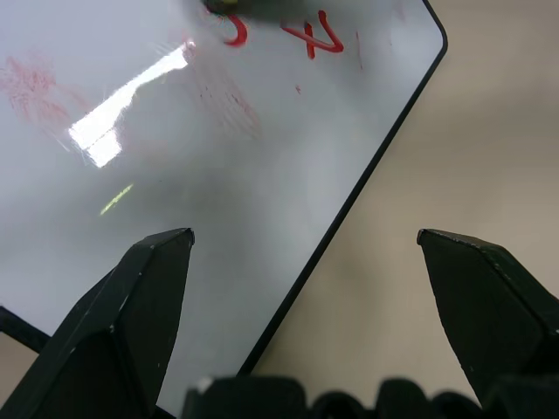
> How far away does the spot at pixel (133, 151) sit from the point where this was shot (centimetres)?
12.5 centimetres
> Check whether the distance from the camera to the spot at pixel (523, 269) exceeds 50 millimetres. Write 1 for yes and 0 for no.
1
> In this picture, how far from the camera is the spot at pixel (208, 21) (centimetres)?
14.5 centimetres
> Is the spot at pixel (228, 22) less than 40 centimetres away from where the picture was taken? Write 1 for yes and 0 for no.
1
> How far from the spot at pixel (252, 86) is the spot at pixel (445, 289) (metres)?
0.115 metres
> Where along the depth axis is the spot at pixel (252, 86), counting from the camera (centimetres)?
15.6 centimetres
